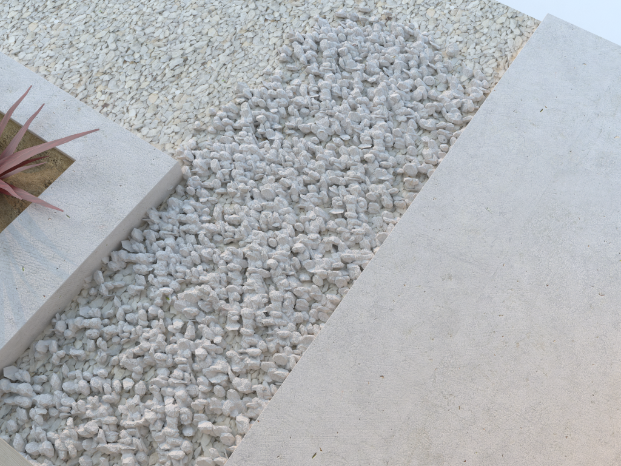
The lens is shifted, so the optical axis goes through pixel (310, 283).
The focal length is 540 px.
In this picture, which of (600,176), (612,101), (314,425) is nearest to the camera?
(314,425)

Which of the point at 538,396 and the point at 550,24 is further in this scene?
the point at 550,24

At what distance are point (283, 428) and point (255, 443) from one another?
4.1 inches

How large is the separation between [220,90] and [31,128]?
78 cm

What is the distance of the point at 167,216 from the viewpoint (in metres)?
2.07

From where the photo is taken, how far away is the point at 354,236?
2.05 meters

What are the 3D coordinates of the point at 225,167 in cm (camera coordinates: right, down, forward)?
(-34, -47, 216)

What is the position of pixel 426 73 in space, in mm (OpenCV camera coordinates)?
(514, -931, 2368)

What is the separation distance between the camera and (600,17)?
3403 millimetres

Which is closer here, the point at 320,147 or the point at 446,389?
the point at 446,389

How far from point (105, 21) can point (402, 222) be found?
172 cm

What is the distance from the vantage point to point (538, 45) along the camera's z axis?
2.39 metres

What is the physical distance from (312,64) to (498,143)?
0.89 meters

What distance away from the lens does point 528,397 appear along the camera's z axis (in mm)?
1788

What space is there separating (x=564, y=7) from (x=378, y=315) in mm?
2802

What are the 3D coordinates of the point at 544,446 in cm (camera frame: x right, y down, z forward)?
(76, 53, 173)

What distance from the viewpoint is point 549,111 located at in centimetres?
225

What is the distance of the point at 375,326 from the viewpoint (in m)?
1.88

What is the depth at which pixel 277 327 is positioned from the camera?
6.27 feet

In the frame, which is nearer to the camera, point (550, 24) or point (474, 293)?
point (474, 293)

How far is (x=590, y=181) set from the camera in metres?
2.11

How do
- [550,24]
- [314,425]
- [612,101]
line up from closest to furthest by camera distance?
1. [314,425]
2. [612,101]
3. [550,24]

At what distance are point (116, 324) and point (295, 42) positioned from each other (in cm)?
148
